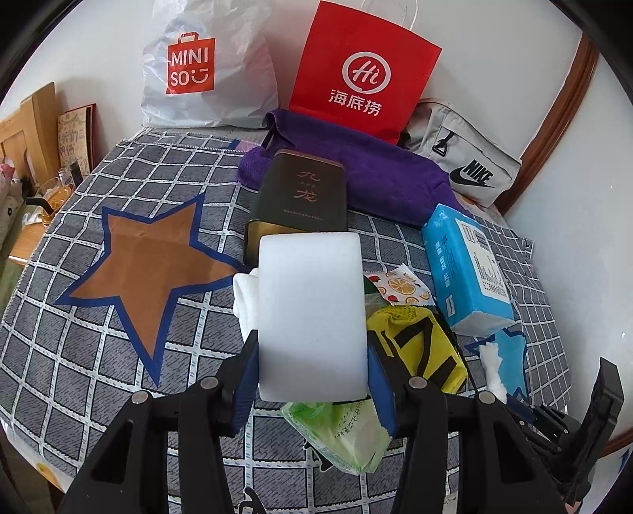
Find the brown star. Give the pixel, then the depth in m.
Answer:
[150, 261], 0.185 m

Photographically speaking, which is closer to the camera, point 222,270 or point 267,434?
point 267,434

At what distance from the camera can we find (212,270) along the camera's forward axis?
201mm

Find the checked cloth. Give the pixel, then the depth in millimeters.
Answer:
(118, 356), 134 millimeters

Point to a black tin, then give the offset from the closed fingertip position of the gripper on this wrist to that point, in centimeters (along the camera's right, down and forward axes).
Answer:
[301, 193], offset (-0.9, -10.2, 6.4)

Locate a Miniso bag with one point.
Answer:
(205, 67)

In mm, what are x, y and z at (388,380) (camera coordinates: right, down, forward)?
(27, 38, 78)

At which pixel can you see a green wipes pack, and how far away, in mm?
(344, 435), 134 mm

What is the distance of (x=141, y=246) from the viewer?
0.189m

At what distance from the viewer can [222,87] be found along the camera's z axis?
0.859 feet

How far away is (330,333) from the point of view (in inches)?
4.00

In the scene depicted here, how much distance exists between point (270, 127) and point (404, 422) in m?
0.444

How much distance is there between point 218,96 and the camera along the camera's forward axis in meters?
0.274

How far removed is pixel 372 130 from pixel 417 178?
12.7 centimetres

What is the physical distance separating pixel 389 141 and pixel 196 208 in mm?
386

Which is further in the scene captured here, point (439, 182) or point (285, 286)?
point (439, 182)

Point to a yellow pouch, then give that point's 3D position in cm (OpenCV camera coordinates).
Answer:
(419,343), at (9.0, 5.8, 18.6)

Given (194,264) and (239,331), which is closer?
(239,331)

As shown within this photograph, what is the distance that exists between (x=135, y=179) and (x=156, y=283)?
173 mm

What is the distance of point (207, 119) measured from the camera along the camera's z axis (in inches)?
12.27

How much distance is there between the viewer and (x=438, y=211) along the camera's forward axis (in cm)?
27.7

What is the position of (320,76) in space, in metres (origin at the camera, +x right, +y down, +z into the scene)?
(0.013, -0.342, 0.317)

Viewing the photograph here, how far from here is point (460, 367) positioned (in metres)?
0.183
